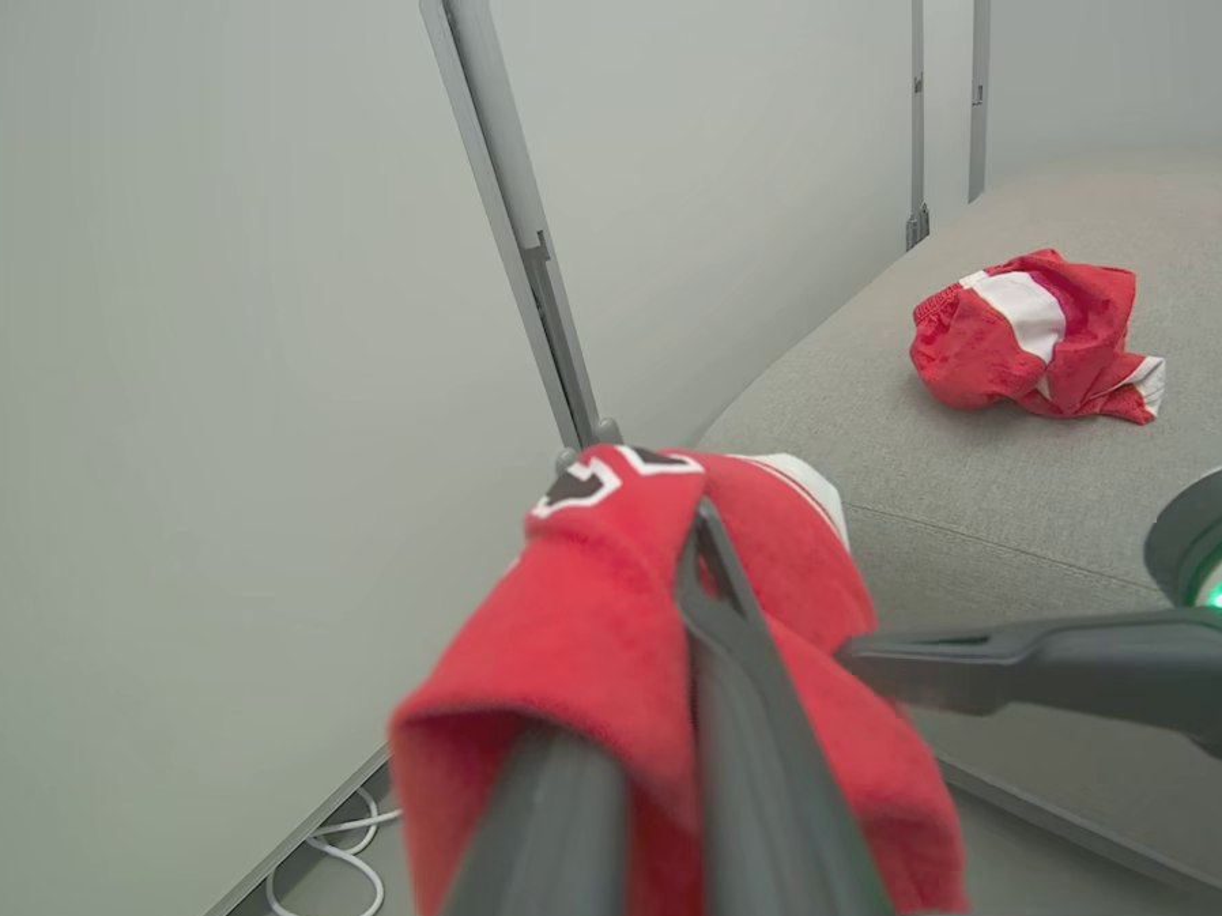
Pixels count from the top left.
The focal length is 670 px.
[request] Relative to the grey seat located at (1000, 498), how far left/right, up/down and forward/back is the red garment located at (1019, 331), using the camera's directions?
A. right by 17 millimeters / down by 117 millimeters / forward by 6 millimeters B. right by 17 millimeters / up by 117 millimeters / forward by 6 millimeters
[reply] B
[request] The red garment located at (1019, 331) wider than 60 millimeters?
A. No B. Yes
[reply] B
